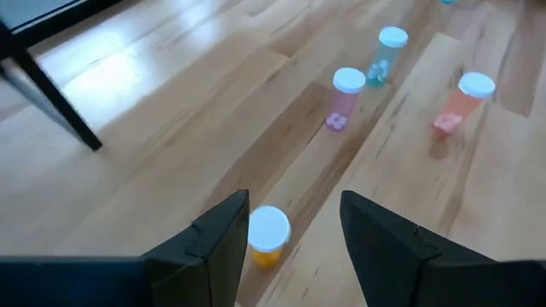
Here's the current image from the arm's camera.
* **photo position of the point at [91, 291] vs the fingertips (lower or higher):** lower
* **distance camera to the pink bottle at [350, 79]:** 23.3 cm
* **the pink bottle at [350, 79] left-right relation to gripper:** right
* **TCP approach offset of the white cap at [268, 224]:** 4.5 cm
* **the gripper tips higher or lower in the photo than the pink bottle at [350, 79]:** lower
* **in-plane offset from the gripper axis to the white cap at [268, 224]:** left by 1.4 cm and down by 4.0 cm
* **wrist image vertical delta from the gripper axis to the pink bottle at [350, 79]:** up by 3.6 cm
